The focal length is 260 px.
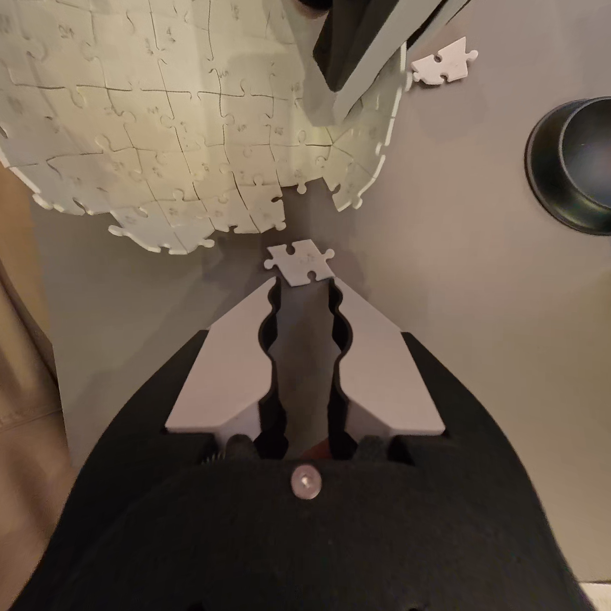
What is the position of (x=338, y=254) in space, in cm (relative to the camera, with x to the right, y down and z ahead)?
(2.0, -3.1, 15.8)

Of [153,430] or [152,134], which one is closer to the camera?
[153,430]

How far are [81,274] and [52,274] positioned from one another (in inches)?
0.66

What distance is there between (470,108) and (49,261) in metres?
0.282

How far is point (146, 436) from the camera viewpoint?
6.0 cm

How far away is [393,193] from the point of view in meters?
0.162

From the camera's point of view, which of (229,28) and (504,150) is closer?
(229,28)

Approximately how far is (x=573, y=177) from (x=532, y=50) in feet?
0.324

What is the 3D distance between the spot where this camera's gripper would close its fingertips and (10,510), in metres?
0.225

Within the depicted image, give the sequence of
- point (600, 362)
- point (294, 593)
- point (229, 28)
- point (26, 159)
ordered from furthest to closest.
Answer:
point (600, 362) > point (229, 28) > point (26, 159) > point (294, 593)

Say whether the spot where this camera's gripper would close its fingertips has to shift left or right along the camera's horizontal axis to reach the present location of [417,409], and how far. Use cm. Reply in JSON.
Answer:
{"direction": "right", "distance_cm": 2.9}

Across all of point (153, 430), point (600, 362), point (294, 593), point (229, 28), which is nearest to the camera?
point (294, 593)

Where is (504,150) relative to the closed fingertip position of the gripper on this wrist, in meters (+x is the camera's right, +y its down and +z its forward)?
(0.128, -0.085, 0.013)

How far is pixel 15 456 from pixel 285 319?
7.60 inches

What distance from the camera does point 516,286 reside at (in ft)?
0.516

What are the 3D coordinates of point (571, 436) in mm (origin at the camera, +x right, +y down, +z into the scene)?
(154, 76, 149)

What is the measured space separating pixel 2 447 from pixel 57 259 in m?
0.123

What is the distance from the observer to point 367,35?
0.068 metres

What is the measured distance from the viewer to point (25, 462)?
0.165 m

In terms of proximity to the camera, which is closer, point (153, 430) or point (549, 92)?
point (153, 430)

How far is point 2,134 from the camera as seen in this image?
0.086 metres

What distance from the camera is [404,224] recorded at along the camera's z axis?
0.526ft

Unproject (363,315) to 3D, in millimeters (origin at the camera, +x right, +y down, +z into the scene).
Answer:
(23, 4, 102)

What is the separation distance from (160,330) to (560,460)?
244mm

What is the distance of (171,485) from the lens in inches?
1.92

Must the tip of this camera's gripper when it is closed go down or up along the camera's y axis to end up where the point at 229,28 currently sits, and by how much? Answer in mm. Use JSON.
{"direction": "up", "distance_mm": 118}

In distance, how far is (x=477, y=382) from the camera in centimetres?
15.2
